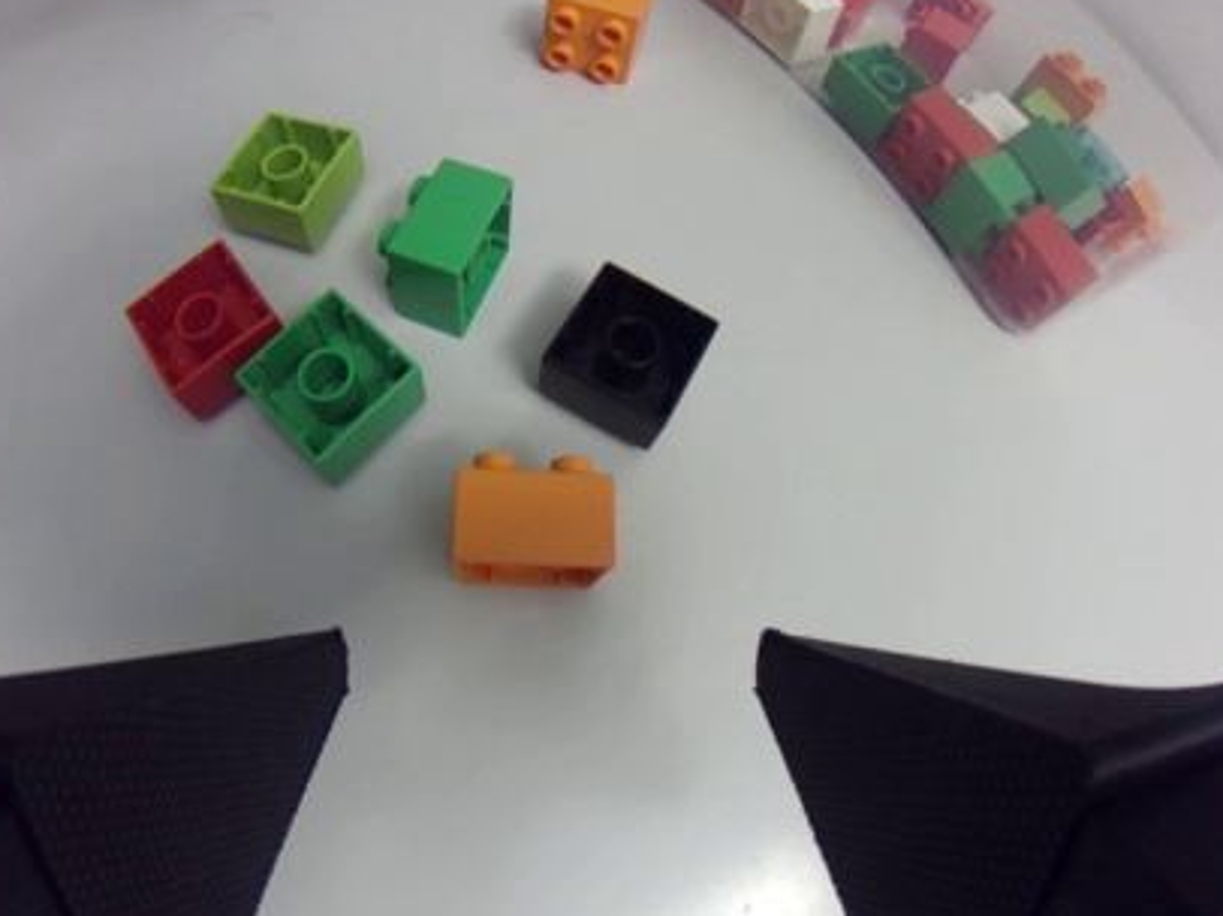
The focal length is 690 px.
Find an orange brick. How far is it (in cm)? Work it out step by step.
Position in the image: (531, 522)
Edge pixels: (450, 519), (613, 519)
Apparent size = 613 − 450 = 163 px
Physical size ≈ 3.1 cm
Depth = focal length × physical size / apparent size = 690 × 3.1 / 163 = 13.1 cm
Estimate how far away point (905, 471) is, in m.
0.178
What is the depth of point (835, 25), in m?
0.186
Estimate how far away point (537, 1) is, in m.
0.223
